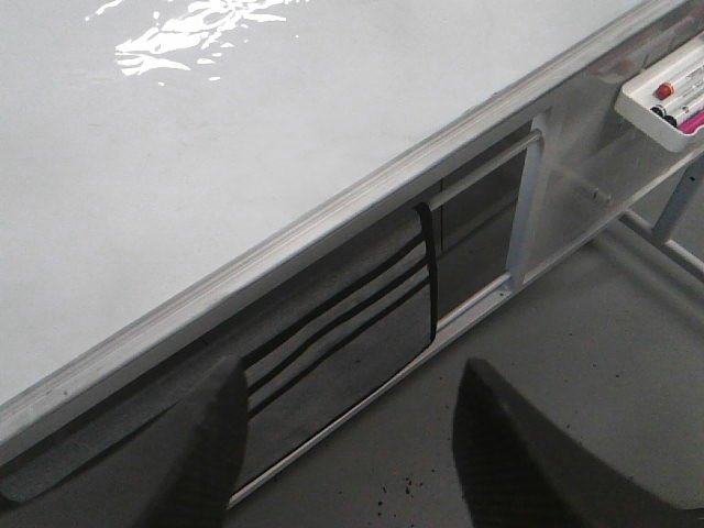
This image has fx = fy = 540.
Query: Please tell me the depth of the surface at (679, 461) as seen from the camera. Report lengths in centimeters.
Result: 99.7 cm
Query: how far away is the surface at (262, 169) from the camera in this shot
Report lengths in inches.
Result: 12.7 in
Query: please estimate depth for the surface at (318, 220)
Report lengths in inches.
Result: 13.6 in
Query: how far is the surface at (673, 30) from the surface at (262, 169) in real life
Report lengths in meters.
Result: 0.456 m
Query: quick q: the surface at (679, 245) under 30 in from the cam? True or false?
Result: false
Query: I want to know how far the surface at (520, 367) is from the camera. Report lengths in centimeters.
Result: 113.1 cm
